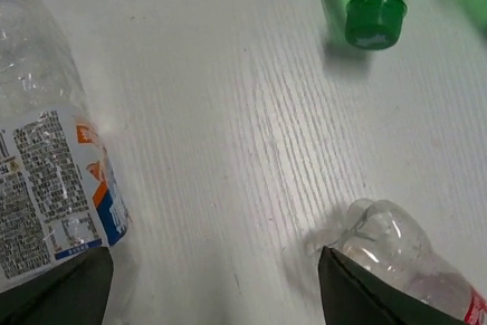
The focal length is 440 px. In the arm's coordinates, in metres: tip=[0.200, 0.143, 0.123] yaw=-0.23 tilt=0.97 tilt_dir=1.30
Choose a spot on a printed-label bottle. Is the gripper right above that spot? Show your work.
Printed-label bottle: at (20, 159)
Going straight down, the gripper lands at: (211, 253)
Offset right in the picture ≈ -0.087 m
Offset up in the picture ≈ 0.042 m
Picture right, in the arm's axes = (cos(yaw), sin(yaw)) = (cos(-0.23), sin(-0.23)) = (0.974, -0.228)
Picture up, in the arm's axes = (-sin(yaw), cos(yaw)) = (0.228, 0.974)
Move = offset right * picture right + offset up * picture up = -0.087 * (0.974, -0.228) + 0.042 * (0.228, 0.974) = (-0.075, 0.061) m
Goal = tip + move = (0.200, 0.143) + (-0.075, 0.061) = (0.125, 0.204) m
Distance to move = sqrt((-0.075)^2 + 0.061^2) = 0.097 m
Lined up (within 0.02 m)? 0.097 >= 0.02, so no
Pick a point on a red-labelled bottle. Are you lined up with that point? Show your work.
Red-labelled bottle: at (417, 270)
Going straight down, the gripper lands at: (211, 253)
Offset right in the picture ≈ 0.099 m
Offset up in the picture ≈ -0.008 m
Picture right, in the arm's axes = (cos(yaw), sin(yaw)) = (cos(-0.23), sin(-0.23)) = (0.974, -0.228)
Picture up, in the arm's axes = (-sin(yaw), cos(yaw)) = (0.228, 0.974)
Move = offset right * picture right + offset up * picture up = 0.099 * (0.974, -0.228) + (-0.008) * (0.228, 0.974) = (0.095, -0.030) m
Goal = tip + move = (0.200, 0.143) + (0.095, -0.030) = (0.295, 0.113) m
Distance to move = sqrt(0.095^2 + (-0.030)^2) = 0.100 m
Lined up (within 0.02 m)? 0.100 >= 0.02, so no
